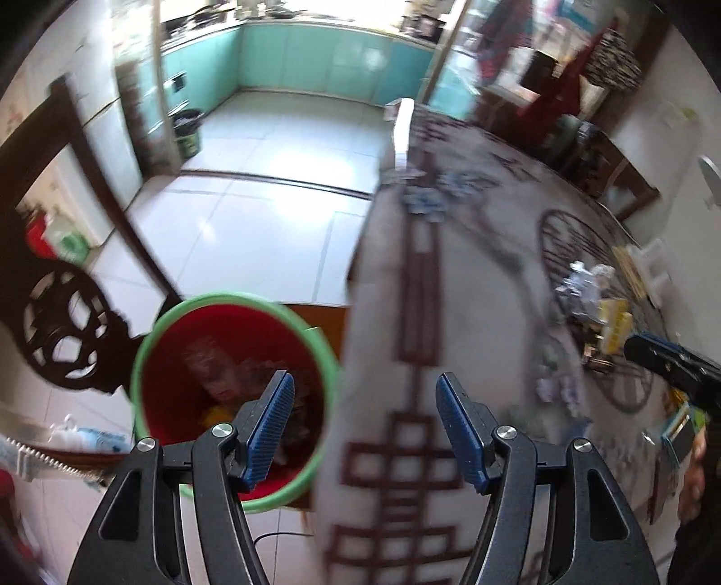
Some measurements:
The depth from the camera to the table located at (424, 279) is 275mm.
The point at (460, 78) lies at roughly 773mm from the camera.
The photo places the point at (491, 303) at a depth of 282mm.
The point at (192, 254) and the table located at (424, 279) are 1132mm apart.
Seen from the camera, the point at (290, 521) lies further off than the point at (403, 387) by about 458mm.
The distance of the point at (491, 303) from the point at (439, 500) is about 207mm.
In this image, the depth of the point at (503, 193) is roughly 405mm.
